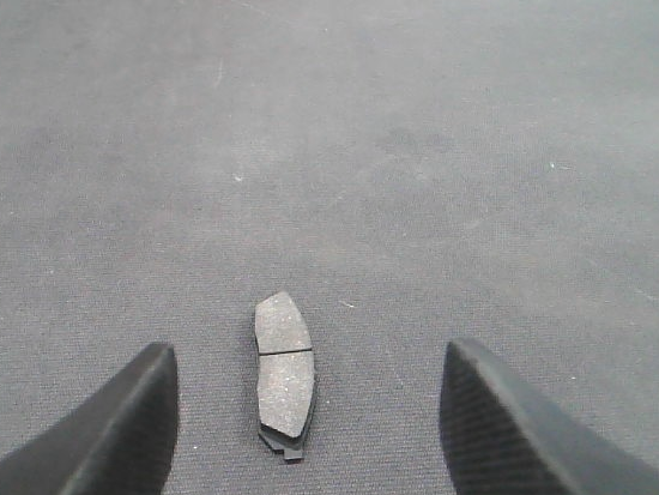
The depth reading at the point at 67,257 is 42 centimetres.
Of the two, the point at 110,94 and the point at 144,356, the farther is the point at 110,94.
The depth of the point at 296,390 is 34 centimetres.
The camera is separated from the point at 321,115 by 57 centimetres.
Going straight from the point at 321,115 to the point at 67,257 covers 27 centimetres.
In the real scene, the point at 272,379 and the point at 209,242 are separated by 13 centimetres, point to point.
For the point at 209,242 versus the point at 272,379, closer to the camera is the point at 272,379.
